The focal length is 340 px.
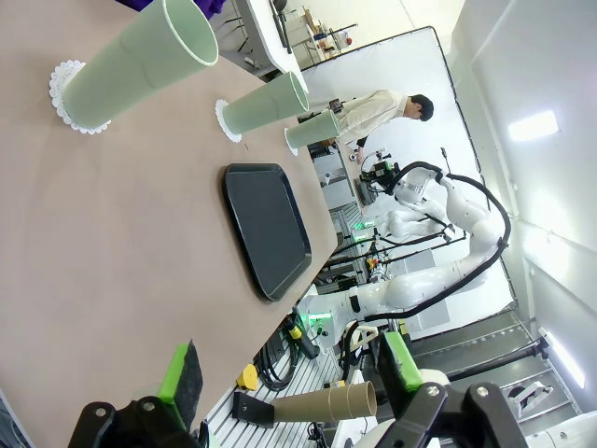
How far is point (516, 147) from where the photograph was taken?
3.568m

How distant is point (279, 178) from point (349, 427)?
845mm

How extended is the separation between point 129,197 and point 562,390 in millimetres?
4606

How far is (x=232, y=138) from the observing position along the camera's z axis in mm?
701

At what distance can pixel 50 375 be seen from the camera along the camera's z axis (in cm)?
19.4

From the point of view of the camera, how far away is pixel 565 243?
9.646ft

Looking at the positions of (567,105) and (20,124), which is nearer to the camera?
(20,124)

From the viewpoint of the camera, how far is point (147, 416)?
81 mm

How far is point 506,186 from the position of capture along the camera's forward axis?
13.345 feet

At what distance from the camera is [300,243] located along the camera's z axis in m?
0.909

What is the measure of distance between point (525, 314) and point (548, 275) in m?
0.901

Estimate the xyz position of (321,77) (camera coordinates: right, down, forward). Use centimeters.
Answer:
(31.6, -163.4, 335.6)

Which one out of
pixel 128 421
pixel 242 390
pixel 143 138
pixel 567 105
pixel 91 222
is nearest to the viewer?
pixel 128 421

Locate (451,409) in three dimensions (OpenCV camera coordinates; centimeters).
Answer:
(5.2, 5.8, 9.2)

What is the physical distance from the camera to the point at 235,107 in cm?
66.9

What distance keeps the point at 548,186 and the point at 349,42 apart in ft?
10.370

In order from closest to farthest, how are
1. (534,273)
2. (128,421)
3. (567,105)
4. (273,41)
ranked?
(128,421), (273,41), (567,105), (534,273)

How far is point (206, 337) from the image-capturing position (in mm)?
405

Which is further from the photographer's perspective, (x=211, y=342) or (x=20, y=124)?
(x=211, y=342)

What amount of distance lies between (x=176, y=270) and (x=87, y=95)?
0.740ft

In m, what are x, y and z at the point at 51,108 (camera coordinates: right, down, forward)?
(-0.235, -0.120, 0.257)

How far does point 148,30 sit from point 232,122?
465mm
